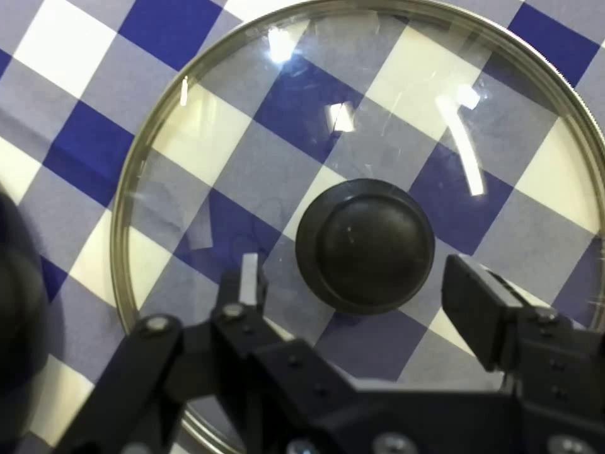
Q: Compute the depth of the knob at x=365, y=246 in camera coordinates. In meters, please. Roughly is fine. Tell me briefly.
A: I'd say 0.18 m.
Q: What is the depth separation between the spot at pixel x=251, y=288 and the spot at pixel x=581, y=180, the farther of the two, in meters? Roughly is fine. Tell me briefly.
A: Roughly 0.10 m farther from the camera.
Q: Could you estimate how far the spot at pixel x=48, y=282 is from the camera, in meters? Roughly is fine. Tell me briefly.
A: 0.24 m, roughly.
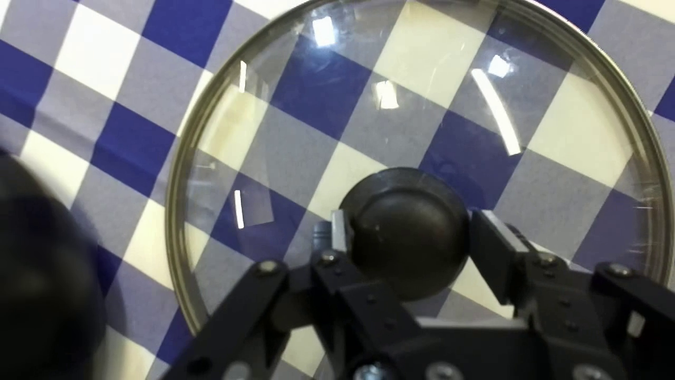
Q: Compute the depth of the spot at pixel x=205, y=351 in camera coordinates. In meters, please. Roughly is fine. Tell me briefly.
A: I'd say 0.09 m.
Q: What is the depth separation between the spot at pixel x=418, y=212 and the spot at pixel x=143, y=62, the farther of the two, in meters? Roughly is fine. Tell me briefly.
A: Roughly 0.06 m farther from the camera.
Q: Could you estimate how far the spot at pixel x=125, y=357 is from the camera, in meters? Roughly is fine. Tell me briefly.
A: 0.23 m, roughly.
